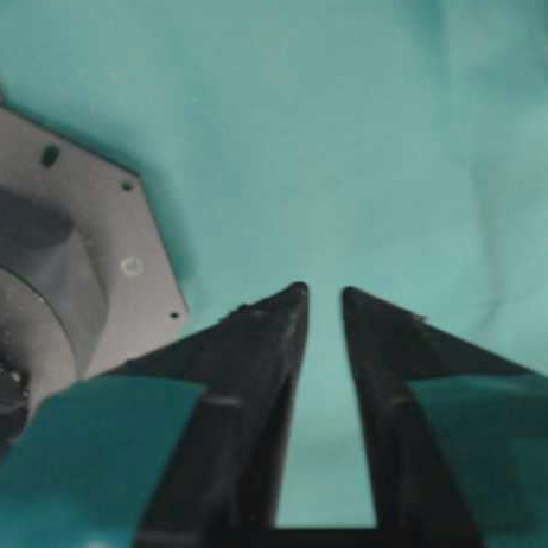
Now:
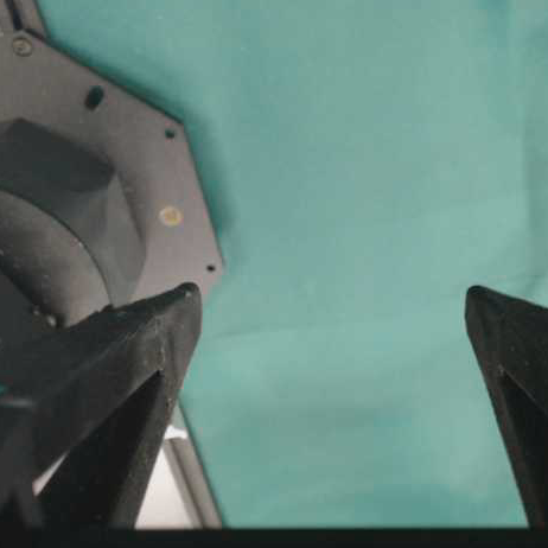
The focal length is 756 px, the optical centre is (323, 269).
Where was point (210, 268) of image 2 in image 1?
[174, 315]
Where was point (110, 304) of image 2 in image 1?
[75, 358]
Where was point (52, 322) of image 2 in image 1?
[17, 378]
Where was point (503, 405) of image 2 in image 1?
on the gripper
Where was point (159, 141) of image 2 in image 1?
[117, 195]
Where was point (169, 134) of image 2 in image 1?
[126, 187]
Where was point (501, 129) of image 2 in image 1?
[449, 164]
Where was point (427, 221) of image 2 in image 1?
[385, 256]
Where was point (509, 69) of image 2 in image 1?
[452, 106]
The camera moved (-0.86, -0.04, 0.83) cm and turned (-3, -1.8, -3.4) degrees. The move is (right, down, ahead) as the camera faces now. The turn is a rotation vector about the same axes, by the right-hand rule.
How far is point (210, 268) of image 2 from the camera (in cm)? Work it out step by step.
Same point in image 1: (174, 315)
Lens distortion: small
With the camera's turn undone = (174, 315) rotated by (3, 1.8, 3.4) degrees = (197, 267)
Parallax in x = 197 - 210 = -13 px
Pixels from centre = 197 - 323 = -126 px
Depth = (focal length * move right - pixels from centre * move ahead) / parallax = (756 * (-0.86) - (-126) * 0.83) / (-13) = (-650.16 - (-104.58)) / (-13) = -545.58 / (-13) = 42.0 cm
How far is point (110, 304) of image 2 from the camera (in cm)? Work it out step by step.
Same point in image 1: (75, 358)
Lens distortion: small
With the camera's turn undone = (75, 358) rotated by (3, 1.8, 3.4) degrees = (98, 303)
Parallax in x = 98 - 110 = -12 px
Pixels from centre = 98 - 323 = -225 px
Depth = (focal length * move right - pixels from centre * move ahead) / parallax = (756 * (-0.86) - (-225) * 0.83) / (-12) = (-650.16 - (-186.75)) / (-12) = -463.41 / (-12) = 38.6 cm
